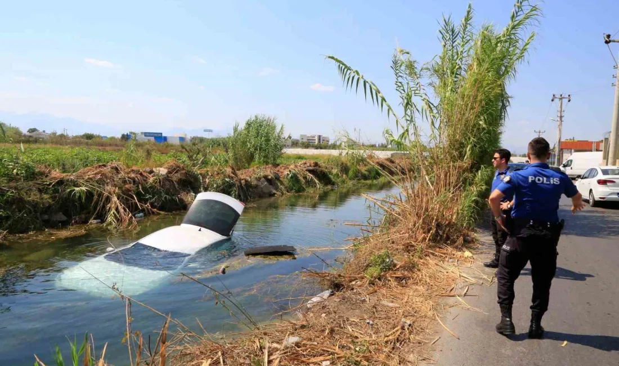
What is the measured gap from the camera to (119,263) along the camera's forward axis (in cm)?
697

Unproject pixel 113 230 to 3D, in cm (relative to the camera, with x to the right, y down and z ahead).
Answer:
(-510, 124, 1095)

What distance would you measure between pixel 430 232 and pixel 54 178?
10043mm

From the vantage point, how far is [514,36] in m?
10.1

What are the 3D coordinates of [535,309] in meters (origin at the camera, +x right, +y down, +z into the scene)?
(2.22, 1.24, 4.14)

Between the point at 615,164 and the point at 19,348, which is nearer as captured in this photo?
the point at 19,348

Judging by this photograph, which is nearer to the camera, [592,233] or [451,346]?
[451,346]

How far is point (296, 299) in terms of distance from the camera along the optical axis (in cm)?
606

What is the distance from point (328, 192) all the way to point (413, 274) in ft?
56.0

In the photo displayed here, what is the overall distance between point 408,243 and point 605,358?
12.6ft

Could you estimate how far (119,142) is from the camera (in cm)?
4669

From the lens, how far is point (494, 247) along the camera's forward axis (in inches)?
323

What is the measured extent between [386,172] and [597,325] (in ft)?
17.0

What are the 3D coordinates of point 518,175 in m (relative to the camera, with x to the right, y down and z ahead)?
(2.08, -0.07, 4.19)

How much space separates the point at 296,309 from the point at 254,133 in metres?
21.6

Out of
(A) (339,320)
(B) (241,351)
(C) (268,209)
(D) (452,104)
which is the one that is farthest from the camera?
(C) (268,209)

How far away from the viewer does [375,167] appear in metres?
8.41

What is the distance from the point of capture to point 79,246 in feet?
29.6

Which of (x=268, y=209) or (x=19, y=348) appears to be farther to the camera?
(x=268, y=209)

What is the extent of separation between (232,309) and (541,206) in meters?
3.99

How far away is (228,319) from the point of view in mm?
5422

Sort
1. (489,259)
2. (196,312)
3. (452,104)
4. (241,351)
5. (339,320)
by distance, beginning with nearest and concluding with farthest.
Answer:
1. (241,351)
2. (339,320)
3. (196,312)
4. (489,259)
5. (452,104)

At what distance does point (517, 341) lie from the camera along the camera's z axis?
405cm
